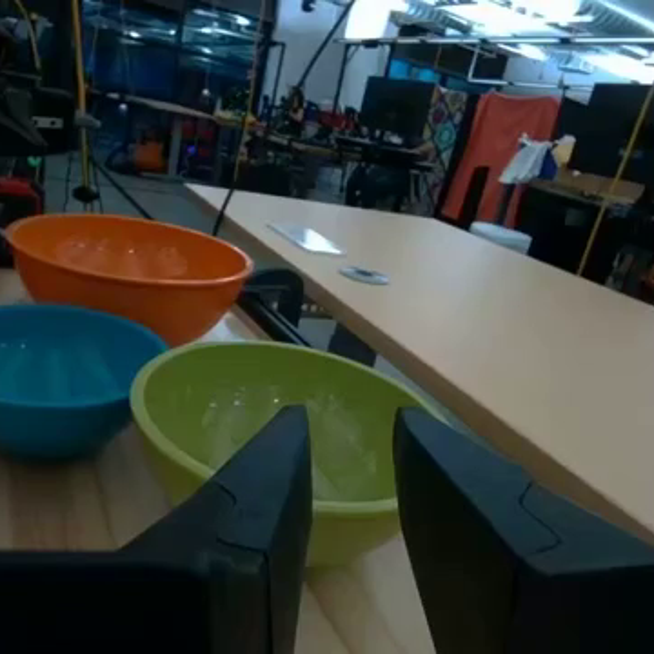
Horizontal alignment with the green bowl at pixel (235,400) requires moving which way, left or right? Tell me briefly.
Easy: left.
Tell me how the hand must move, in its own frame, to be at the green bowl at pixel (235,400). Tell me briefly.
Go 1.9 inches left, 5.2 inches down and 10.4 inches forward.
